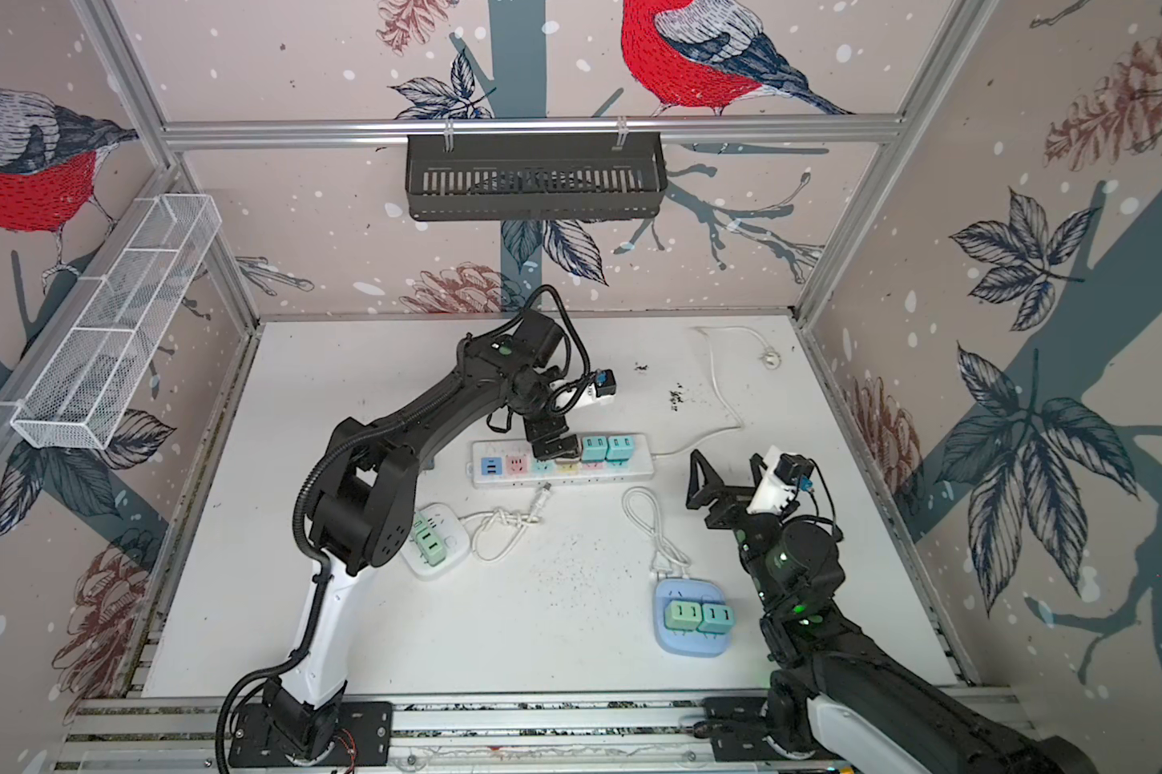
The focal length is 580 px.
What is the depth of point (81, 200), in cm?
80.7
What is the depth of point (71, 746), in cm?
75.3
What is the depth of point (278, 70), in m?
0.890
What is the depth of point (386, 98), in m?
0.925
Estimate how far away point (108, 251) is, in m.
0.828
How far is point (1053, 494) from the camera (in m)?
0.694
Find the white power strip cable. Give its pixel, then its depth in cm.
(708, 406), 108.3 cm
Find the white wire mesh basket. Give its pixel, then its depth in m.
(105, 337), 0.778 m
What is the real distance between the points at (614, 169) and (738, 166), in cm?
23.8
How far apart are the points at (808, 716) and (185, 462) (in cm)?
102.7
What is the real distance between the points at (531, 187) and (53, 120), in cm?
70.8
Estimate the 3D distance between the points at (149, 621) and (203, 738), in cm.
22.1
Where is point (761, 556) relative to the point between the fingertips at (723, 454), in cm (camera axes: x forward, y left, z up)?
-12.0, 0.0, -10.4
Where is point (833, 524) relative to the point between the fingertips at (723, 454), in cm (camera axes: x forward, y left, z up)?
-16.9, -5.7, -5.2
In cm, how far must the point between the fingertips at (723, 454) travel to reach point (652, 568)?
20.9
